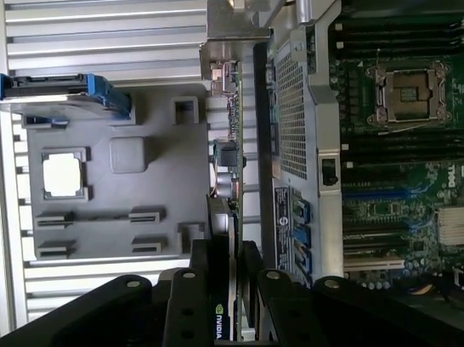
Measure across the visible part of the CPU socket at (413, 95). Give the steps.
Real size ≈ 8.3 cm
Opposite edges: (375, 97), (444, 94)
Size in the image = sqrt((444 - 375)^2 + (97 - 94)^2) = 69 px
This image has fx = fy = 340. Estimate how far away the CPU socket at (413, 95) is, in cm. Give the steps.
Depth = focal length * real size / size in the image = 340 * 8.3 / 69 = 40.9 cm
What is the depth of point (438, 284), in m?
0.355
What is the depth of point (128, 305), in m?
0.099
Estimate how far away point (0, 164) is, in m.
0.413
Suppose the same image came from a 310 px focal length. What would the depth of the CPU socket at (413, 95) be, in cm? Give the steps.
Depth = focal length * real size / size in the image = 310 * 8.3 / 69 = 37.3 cm
